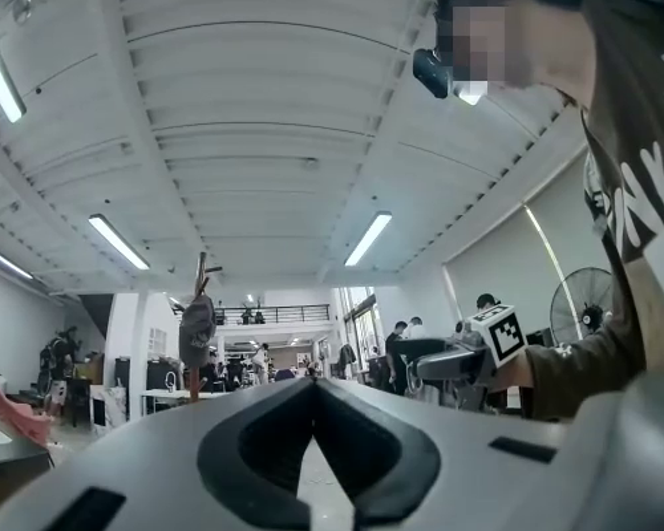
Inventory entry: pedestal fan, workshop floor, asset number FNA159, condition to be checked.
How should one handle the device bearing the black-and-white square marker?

It should be gripped by its body, keeping the fingers clear of the printed marker so that it remains clean and visible.

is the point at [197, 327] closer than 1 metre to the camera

Yes

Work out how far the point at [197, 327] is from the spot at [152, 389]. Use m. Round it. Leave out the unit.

3.8

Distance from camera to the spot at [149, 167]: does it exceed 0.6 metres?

Yes

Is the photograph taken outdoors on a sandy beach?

No, it is indoors.

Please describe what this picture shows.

The picture shows a wide-angle view over a dark gripper in a large white-ceilinged indoor workspace, with a person close by on the right and several other people in the background.

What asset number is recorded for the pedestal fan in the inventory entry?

The recorded asset number is FNA159.

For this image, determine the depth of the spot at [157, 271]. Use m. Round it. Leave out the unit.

2.9

